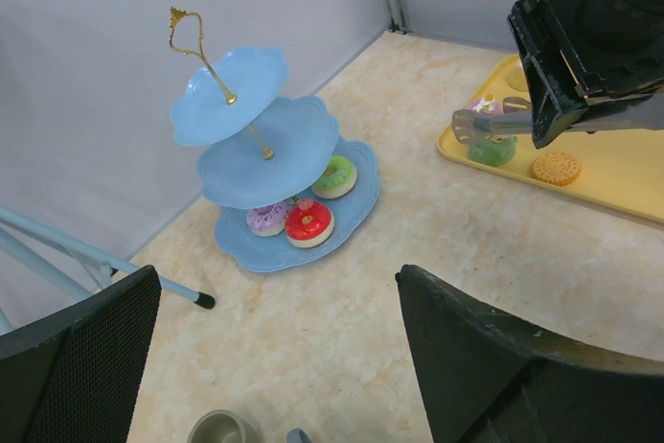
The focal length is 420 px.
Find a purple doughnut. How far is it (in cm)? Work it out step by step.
Position in the image: (270, 221)
Edge pixels: (248, 223), (288, 211)
Size in the image = √((288 - 248)² + (223 - 211)²) = 42 px
Real size ≈ 6.1 cm
Distance from the camera = focal length × real size / size in the image = 420 × 6.1 / 42 = 61.0 cm
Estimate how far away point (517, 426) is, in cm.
7.5
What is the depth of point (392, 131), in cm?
63.9
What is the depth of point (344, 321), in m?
0.483
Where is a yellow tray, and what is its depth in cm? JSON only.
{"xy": [629, 177], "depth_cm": 44.2}
